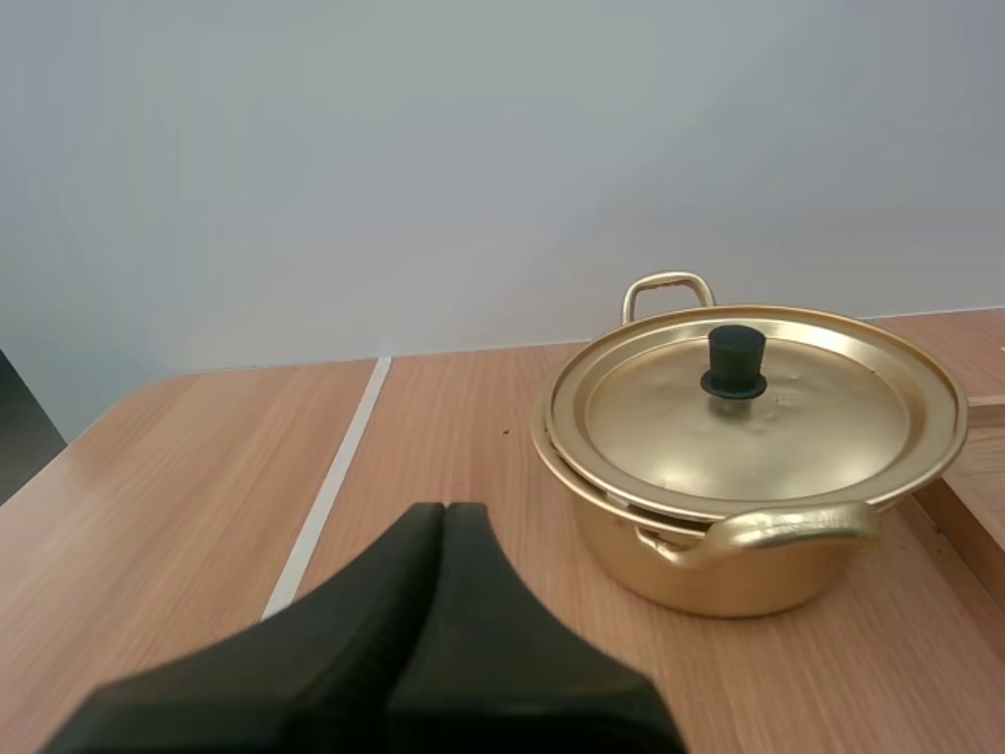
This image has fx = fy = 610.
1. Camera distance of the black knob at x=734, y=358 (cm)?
25.4 centimeters
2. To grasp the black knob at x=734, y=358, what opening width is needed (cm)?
2.1 centimeters
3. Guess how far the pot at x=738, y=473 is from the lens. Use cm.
22.5 centimeters
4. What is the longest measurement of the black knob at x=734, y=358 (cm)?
3.3 centimeters
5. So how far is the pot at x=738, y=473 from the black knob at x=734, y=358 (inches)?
2.1 inches
